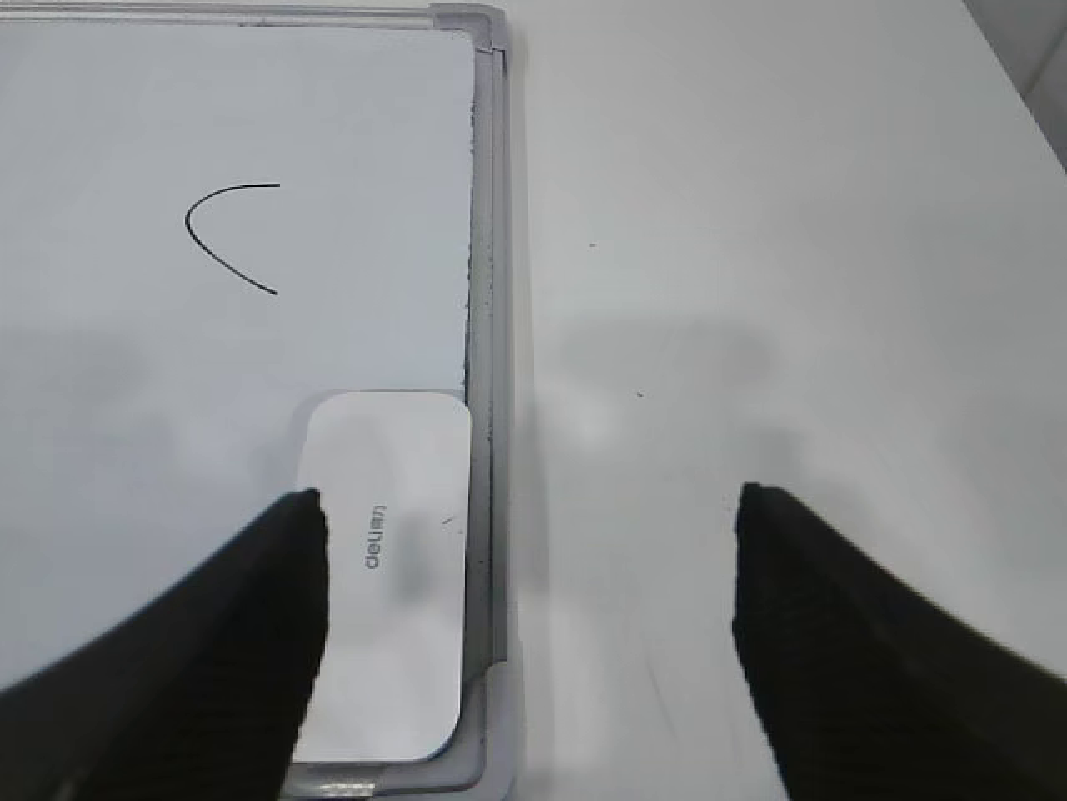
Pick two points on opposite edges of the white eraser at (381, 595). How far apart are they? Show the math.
True span ≈ 14.6 cm
Endpoints: (377, 766), (386, 393)
Span in pixels = √((386 − 377)² + (766 − 393)²) = 373 px
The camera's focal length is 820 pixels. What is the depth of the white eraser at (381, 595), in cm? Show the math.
Distance = focal length × true span / span in pixels = 820 × 14.6 / 373 = 32.1 cm
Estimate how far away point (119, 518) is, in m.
0.33
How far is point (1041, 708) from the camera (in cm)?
6.7
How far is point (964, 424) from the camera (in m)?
0.39
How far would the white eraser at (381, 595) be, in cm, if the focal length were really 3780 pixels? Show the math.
Distance = focal length × true span / span in pixels = 3780 × 14.6 / 373 = 148.0 cm
